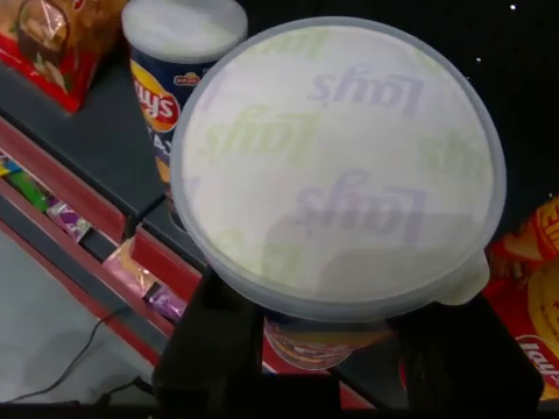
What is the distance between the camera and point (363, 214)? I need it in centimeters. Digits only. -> 7.1
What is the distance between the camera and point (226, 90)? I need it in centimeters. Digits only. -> 8.2
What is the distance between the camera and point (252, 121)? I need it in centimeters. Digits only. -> 7.9
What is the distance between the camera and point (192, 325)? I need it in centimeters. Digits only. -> 7.9
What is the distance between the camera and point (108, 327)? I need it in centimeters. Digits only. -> 118.9
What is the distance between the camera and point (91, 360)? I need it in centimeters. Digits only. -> 115.3
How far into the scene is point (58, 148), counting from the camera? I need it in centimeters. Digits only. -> 42.6
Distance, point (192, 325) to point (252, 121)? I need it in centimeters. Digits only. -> 4.3
